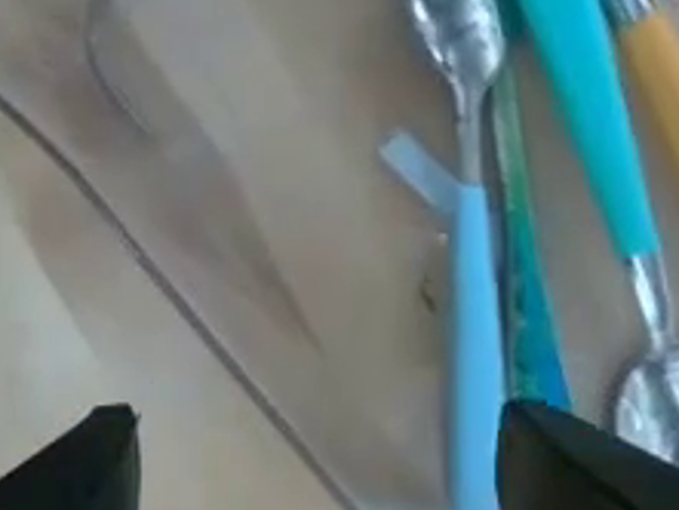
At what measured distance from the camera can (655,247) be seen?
26.3 cm

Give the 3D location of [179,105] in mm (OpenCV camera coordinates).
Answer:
(-44, -41, 275)

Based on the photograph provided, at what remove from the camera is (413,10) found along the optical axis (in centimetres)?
27.1

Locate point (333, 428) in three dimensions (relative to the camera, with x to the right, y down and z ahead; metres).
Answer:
(-0.002, 0.048, 0.278)

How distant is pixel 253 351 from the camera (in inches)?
10.89

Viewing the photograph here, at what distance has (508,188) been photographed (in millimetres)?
270

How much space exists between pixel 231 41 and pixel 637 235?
0.388 ft

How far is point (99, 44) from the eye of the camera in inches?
10.77

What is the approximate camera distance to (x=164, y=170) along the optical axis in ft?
0.902

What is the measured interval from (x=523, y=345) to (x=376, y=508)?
6.1 cm

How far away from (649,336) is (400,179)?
0.259ft

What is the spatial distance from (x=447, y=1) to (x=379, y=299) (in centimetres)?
8.1

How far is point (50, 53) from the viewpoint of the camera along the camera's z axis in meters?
0.273

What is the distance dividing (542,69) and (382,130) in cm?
4.4

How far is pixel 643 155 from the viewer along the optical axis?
0.907ft

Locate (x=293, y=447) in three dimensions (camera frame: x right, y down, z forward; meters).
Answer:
(-0.013, 0.054, 0.277)

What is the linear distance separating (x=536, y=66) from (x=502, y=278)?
56mm

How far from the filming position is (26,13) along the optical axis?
273 millimetres
